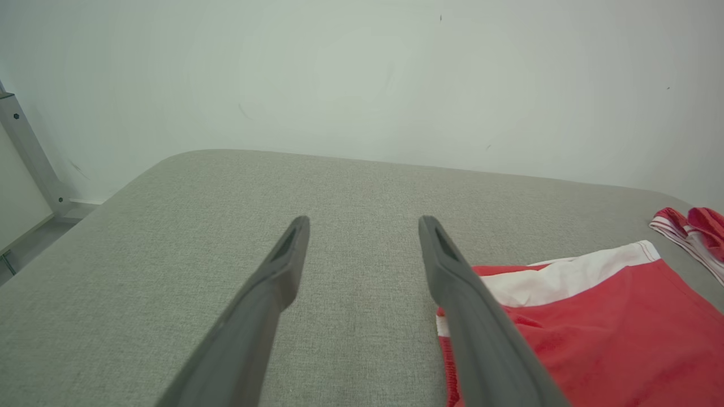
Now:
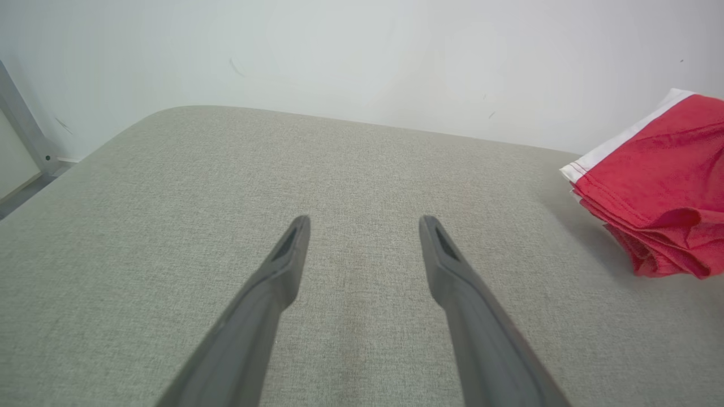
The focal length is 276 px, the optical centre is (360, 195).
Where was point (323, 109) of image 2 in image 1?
[327, 147]
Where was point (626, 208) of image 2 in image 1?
moved
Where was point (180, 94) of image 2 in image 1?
[190, 137]
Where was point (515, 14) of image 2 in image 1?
[504, 55]
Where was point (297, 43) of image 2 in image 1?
[301, 88]
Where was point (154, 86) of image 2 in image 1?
[165, 130]
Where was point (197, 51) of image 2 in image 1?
[207, 97]
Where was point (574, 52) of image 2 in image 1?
[563, 85]
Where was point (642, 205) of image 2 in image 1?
moved
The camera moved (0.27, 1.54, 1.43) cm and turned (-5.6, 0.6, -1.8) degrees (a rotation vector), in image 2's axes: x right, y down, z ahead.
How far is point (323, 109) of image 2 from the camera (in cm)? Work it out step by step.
In image 1: (327, 147)
Lens distortion: small
Without the rotation = (327, 147) rotated by (5.6, -0.6, 1.8) degrees = (325, 117)
Shift in y = 117 - 109 = 8 px, too small to triangulate
Depth ~ 61.4 cm
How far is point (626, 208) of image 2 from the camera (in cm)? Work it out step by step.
In image 1: it moved, so can't triangulate
Depth ~ 24.0 cm
